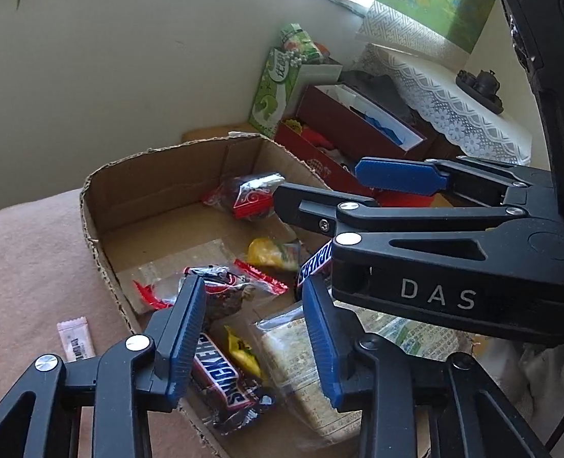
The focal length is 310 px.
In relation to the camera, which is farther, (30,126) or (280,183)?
(30,126)

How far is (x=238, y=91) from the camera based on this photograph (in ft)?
2.568

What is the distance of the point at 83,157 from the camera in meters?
0.594

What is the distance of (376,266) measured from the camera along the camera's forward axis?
0.269ft

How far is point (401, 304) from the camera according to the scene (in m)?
0.082

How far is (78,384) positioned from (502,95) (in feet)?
7.730

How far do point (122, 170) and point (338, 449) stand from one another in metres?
0.244

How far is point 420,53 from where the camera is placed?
118.5 centimetres

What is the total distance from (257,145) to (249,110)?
0.652 m

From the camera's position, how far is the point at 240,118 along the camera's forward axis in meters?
0.866

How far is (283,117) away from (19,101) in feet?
2.125

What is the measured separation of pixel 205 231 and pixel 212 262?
3.4 centimetres

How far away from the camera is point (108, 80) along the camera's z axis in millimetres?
510

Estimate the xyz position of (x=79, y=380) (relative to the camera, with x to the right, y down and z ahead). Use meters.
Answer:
(-0.051, 0.041, 0.062)

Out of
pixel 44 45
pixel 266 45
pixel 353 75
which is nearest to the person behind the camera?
pixel 44 45

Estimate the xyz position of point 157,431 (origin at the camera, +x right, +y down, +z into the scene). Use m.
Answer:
(-0.071, 0.125, 0.150)

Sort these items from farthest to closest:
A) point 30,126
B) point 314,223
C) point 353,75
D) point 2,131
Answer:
point 353,75 > point 30,126 > point 2,131 > point 314,223

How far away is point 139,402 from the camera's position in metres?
0.063

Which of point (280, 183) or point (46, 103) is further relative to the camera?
point (46, 103)

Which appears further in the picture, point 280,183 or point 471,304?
point 280,183

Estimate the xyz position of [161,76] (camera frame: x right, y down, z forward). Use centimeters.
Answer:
(-26.2, -33.5, 59.6)

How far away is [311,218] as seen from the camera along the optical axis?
0.128 meters

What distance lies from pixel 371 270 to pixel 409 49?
1.380 m
